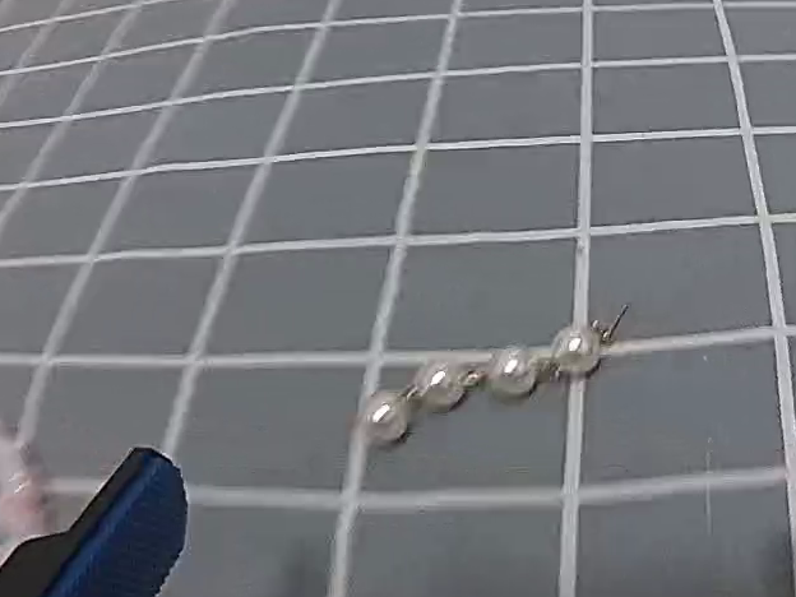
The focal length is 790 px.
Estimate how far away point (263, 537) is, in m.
0.16
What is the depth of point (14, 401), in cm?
18.9
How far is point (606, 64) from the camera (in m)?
0.26
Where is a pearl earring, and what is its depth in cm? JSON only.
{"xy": [577, 347], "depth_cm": 18.5}
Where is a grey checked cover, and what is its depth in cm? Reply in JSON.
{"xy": [280, 19], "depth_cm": 29.5}
